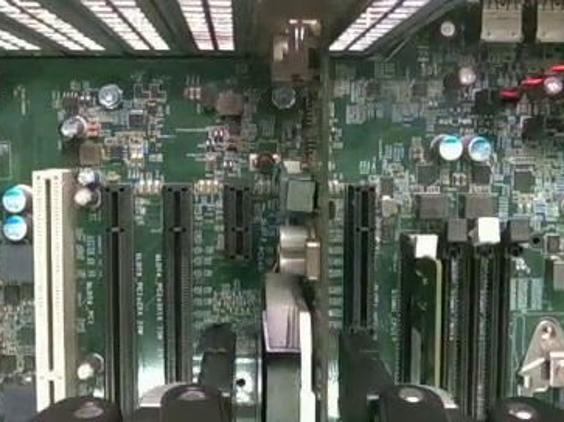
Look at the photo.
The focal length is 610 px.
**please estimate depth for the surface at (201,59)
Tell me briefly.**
The depth is 20.4 cm.

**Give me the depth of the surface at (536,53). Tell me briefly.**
That's 20.8 cm.

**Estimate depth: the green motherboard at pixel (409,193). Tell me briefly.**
Roughly 21.3 cm from the viewpoint.

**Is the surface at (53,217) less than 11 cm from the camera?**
no

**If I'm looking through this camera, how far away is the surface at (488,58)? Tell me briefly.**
Roughly 20.8 cm.

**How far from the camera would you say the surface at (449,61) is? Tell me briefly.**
Roughly 20.9 cm from the viewpoint.

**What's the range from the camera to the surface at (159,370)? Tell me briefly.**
I'd say 21.2 cm.

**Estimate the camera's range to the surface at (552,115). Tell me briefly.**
Depth: 21.2 cm.

